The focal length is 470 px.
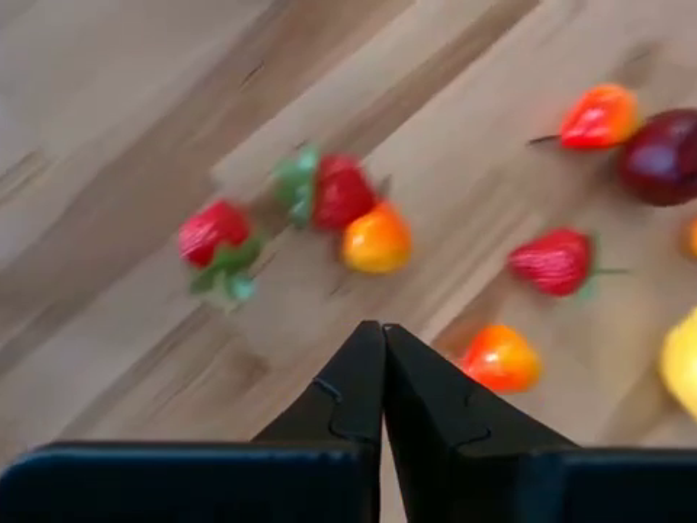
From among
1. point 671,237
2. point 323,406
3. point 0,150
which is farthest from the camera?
point 671,237

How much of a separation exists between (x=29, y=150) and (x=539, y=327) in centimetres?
25.5

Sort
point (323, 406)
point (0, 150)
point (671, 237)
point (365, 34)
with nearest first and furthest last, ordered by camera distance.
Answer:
point (323, 406), point (0, 150), point (365, 34), point (671, 237)

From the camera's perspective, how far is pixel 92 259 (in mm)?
201

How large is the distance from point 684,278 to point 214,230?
0.254 m

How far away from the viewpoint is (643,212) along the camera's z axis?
0.867 feet

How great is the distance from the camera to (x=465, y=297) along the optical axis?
0.237m

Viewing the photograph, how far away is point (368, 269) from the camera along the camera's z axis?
20.8 centimetres

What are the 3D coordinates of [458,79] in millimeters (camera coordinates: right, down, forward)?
(57, -96, 249)

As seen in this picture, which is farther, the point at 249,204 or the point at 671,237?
the point at 671,237

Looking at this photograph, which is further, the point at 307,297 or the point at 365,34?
the point at 365,34

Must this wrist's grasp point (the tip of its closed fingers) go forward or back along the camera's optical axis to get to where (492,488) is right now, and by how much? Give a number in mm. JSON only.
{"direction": "back", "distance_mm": 63}

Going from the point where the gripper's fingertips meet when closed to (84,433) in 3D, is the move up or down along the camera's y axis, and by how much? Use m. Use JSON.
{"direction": "down", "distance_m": 0.053}

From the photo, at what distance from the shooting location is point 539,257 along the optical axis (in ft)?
0.741

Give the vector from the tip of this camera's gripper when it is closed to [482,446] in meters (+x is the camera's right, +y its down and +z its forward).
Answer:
(0.009, 0.001, -0.056)

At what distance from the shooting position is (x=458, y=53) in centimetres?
25.1

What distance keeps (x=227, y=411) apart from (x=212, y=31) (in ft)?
0.587

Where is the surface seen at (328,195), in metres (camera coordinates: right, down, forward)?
(-0.009, -0.028, 0.201)

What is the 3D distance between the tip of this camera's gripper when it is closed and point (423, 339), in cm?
12.5

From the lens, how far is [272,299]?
21.6cm

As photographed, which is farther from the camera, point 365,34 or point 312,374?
point 365,34

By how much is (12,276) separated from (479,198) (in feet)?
0.722

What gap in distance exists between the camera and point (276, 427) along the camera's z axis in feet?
0.199

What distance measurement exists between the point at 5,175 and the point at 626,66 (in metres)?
0.326

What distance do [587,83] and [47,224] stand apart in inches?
11.22

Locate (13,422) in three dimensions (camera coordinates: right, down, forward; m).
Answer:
(-0.139, 0.067, 0.188)

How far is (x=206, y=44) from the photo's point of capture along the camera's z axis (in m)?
0.223
